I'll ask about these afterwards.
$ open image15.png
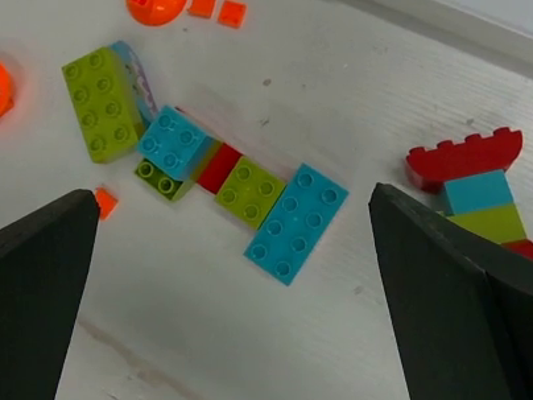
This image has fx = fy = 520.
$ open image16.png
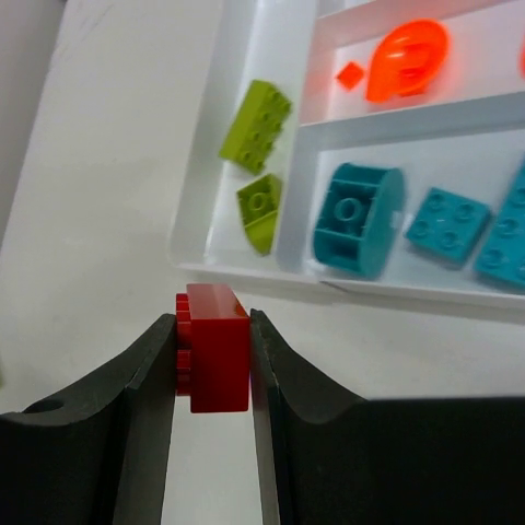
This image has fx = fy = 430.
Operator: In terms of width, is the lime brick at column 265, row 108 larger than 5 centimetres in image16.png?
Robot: No
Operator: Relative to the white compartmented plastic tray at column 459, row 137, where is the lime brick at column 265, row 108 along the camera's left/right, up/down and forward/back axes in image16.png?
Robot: Left: 10.7 centimetres, up: 4.1 centimetres, forward: 6.9 centimetres
